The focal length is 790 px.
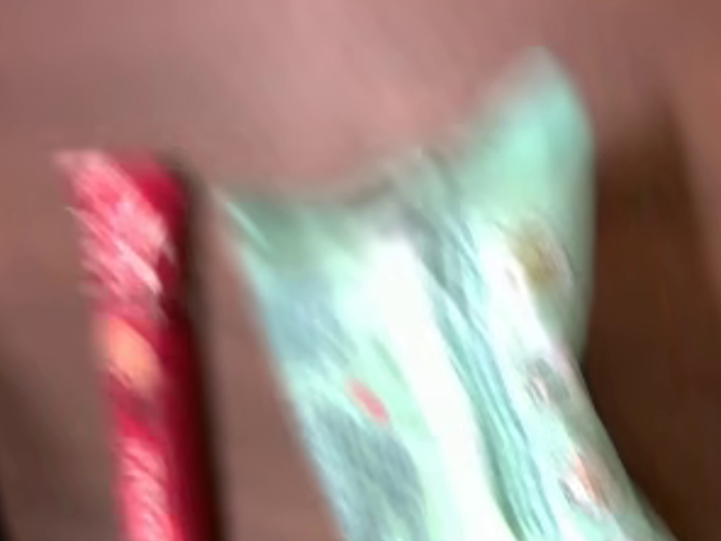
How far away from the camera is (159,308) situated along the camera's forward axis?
218mm

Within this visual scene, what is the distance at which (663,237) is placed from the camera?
0.483 ft

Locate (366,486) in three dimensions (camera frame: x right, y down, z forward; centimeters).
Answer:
(0.2, 5.2, 19.2)

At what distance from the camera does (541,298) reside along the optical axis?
5.96 inches

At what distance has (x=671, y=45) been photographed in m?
0.144

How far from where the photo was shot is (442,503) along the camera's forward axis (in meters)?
0.177

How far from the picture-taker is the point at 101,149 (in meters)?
0.238

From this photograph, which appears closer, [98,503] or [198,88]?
[198,88]

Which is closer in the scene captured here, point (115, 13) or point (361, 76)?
point (361, 76)

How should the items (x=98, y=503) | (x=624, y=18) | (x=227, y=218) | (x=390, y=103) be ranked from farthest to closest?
(x=98, y=503) → (x=227, y=218) → (x=390, y=103) → (x=624, y=18)

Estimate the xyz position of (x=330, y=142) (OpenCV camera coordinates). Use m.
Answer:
(-0.006, -0.030, 0.192)

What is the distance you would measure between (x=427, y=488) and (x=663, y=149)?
3.59 inches

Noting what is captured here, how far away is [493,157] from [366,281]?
42 mm

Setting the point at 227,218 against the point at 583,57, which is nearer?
the point at 583,57

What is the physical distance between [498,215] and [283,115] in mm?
69

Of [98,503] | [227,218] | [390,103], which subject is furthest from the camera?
[98,503]

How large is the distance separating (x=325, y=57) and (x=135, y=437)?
0.115 m

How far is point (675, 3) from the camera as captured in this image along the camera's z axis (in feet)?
0.468

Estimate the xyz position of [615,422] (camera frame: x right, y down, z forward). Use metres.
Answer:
(0.053, 0.031, 0.156)

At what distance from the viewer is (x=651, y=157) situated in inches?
5.80

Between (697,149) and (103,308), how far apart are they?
0.161 m

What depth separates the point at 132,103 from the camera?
229 mm

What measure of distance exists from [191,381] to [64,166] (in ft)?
0.249
